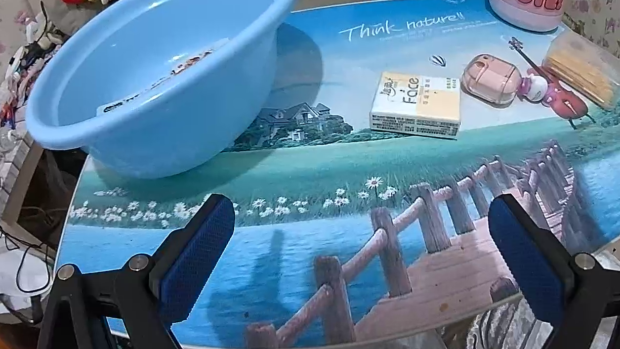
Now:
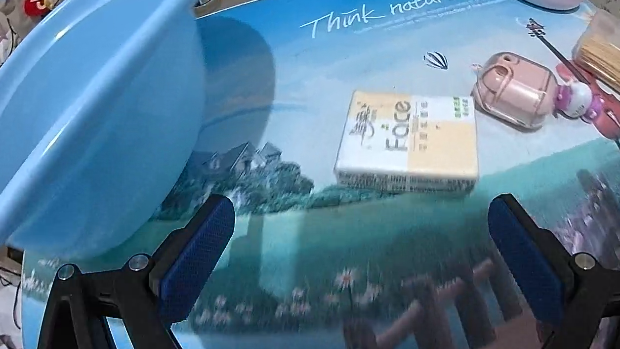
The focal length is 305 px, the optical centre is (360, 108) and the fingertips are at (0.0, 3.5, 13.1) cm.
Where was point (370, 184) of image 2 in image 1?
[392, 123]
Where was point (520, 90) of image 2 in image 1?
[491, 76]
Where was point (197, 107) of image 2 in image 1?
[268, 82]
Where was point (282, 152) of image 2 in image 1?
[330, 109]
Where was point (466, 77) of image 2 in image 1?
[458, 72]
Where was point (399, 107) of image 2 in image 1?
[411, 81]
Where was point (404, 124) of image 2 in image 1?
[414, 90]
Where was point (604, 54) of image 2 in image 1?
[569, 63]
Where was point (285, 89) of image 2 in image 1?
[330, 72]
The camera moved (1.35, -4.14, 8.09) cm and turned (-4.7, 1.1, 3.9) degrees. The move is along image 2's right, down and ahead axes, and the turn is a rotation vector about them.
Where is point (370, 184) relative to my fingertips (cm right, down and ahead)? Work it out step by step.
In image 1: (392, 123)
Lens distortion: small
With the camera's turn undone = (392, 123) rotated by (4.7, -1.1, -3.9) degrees = (386, 96)
Shift in y = 96 - 184 = -88 px
Pixels from centre = 96 - 108 = -12 px
Depth = (focal length · move down - pixels from centre · move ahead) / shift = (305 · (-4.14) - (-12) · 8.09) / (-88) = (-1262.7 - (-97.08)) / (-88) = -1165.62 / (-88) = 13.2 cm
Right of the camera = (x - centre x) · depth / focal length = (370 - 360) · 13.2 / 305 = 0.4 cm
Down from the camera = (y - centre y) · depth / focal length = (184 - 108) · 13.2 / 305 = 3.3 cm
From the fingertips = (right, down, depth) - fingertips = (0.4, 3.3, 13.2) - (0.0, 3.5, 13.1) = (0.4, -0.2, 0.1) cm
Would closing now pinch that exact spot? yes
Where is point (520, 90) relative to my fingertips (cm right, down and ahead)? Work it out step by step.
In image 1: (491, 76)
Lens distortion: large, but it mostly cancels out here
With the camera's turn undone = (491, 76) rotated by (4.7, -1.1, -3.9) degrees = (482, 42)
Shift in y = 42 - 90 = -48 px
Pixels from centre = 42 - 108 = -66 px
Depth = (focal length · move down - pixels from centre · move ahead) / shift = (305 · (-4.14) - (-66) · 8.09) / (-48) = (-1262.7 - (-533.94)) / (-48) = -728.76 / (-48) = 15.2 cm
Right of the camera ≈ 8.9 cm
Down from the camera ≈ -1.0 cm
From the fingertips = (right, down, depth) - fingertips = (8.9, -1.0, 15.2) - (0.0, 3.5, 13.1) = (8.9, -4.5, 2.1) cm
Would closing now pinch that exact spot? no
